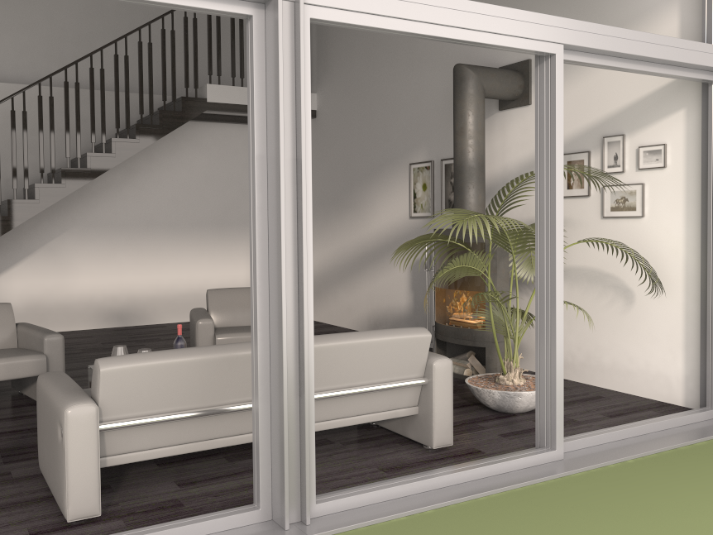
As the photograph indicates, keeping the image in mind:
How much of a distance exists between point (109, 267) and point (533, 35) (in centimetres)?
694

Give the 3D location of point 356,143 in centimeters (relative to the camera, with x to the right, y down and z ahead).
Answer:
(-1, -148, 873)

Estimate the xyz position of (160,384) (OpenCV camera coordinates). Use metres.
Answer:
(-0.89, 0.53, 3.33)

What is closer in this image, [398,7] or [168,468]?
[398,7]

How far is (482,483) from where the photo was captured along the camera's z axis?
3.62 metres

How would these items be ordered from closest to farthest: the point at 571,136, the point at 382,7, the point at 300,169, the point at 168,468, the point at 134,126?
the point at 300,169, the point at 382,7, the point at 168,468, the point at 571,136, the point at 134,126

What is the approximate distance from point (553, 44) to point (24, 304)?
7.22m

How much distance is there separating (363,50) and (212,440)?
19.8ft

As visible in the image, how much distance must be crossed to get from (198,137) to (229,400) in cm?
682

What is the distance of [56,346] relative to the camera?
5.14m

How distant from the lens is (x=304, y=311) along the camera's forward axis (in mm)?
3065

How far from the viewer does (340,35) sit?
8943mm

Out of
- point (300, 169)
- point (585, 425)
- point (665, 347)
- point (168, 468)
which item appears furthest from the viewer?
point (665, 347)

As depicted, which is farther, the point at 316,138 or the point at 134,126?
the point at 316,138

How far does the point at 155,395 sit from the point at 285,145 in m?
1.30

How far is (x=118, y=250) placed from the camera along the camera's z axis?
9285 millimetres

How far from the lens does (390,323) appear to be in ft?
27.1

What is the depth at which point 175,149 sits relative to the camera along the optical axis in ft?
31.5

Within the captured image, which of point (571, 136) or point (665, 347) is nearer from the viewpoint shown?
point (665, 347)

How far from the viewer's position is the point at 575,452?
4091 mm

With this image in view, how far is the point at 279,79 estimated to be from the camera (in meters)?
2.96

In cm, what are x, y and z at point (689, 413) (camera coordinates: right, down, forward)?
(208, 92, 467)

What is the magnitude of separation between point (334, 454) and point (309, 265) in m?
1.46
